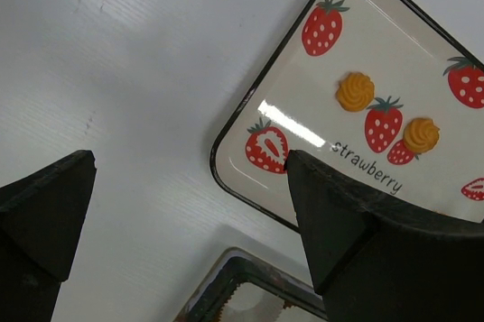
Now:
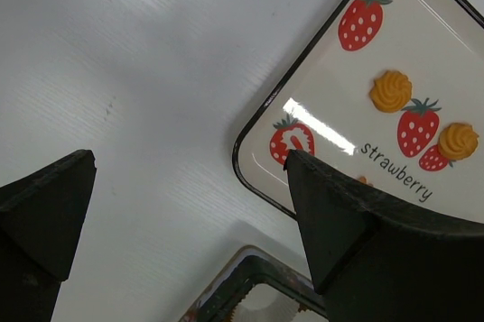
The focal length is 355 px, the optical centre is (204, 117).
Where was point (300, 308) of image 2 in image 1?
[285, 305]
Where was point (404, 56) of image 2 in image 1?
[365, 58]
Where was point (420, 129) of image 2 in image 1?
[385, 126]
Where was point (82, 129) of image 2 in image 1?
[64, 144]
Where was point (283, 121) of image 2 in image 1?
[257, 125]
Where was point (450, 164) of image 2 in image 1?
[416, 157]
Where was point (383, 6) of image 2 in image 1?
[341, 13]
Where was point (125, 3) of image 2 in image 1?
[100, 21]
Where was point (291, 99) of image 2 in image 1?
[263, 103]
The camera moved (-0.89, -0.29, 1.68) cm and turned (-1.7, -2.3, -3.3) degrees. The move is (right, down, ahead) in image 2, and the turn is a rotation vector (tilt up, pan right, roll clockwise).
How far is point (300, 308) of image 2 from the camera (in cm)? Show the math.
In image 1: (285, 305)
Lens distortion: small
With the camera's turn undone = (285, 305) rotated by (1.7, 2.3, 3.3) degrees = (288, 298)
Disparity in x = 288 − 300 = -12 px
Pixels from centre = 288 − 204 = 84 px
Depth = (focal length × move right − pixels from centre × move ahead) ÷ disparity = (355 × (-0.89) − 84 × 1.68) ÷ (-12) = (-315.95 − 141.12) ÷ (-12) = -457.07 ÷ (-12) = 38.1 cm
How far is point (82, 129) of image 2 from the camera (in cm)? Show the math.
In image 1: (64, 144)
Lens distortion: small
With the camera's turn undone = (64, 144) rotated by (1.7, 2.3, 3.3) degrees = (79, 126)
Disparity in x = 79 − 82 = -3 px, too small to triangulate
Depth ≈ 33.7 cm
